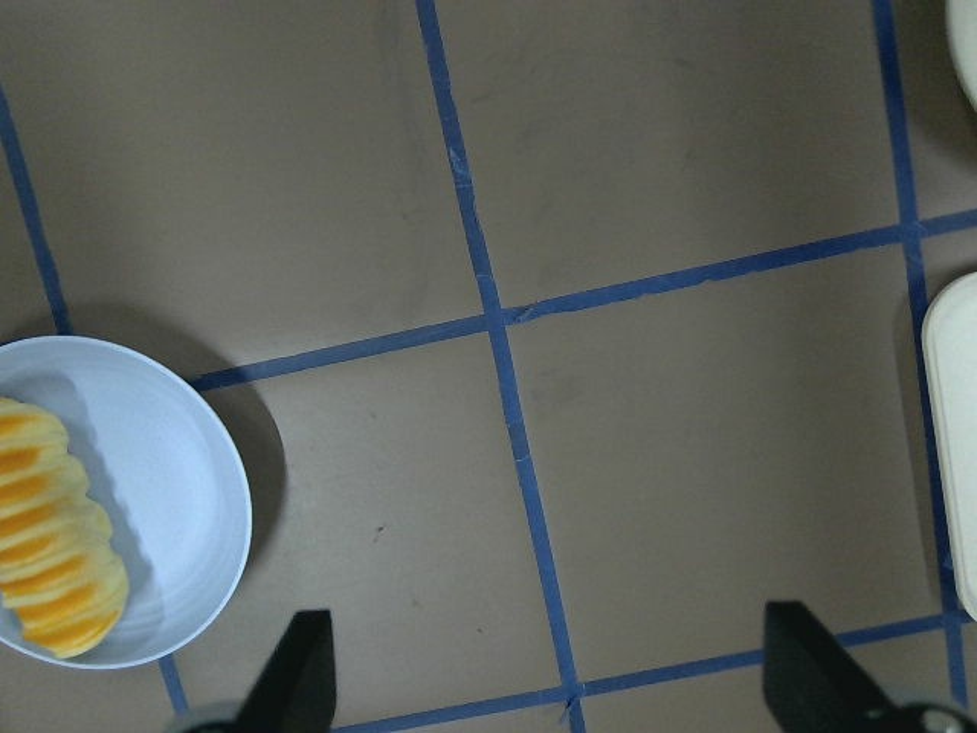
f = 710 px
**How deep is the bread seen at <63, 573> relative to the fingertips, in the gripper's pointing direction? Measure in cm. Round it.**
About 22 cm, forward only.

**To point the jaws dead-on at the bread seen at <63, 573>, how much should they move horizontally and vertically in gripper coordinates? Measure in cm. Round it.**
It's 25 cm to the left and 8 cm down in the gripper's frame.

